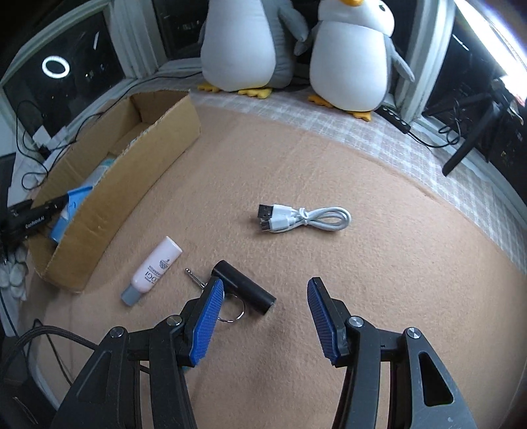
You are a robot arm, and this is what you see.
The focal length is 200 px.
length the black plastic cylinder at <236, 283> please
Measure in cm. 5.1 cm
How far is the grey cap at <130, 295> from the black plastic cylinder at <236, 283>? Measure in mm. 96 mm
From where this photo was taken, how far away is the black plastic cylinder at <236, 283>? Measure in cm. 14.3 cm
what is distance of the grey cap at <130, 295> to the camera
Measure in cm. 14.1 cm
